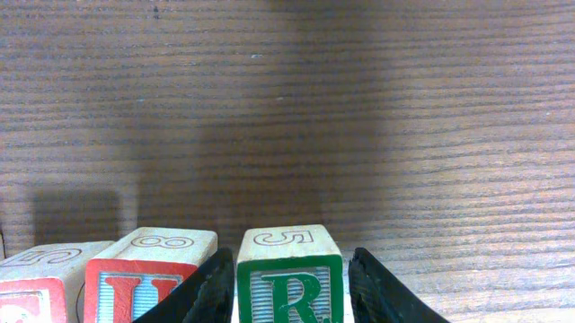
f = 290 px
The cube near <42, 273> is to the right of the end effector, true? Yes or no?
no
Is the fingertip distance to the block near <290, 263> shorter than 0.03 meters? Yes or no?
yes
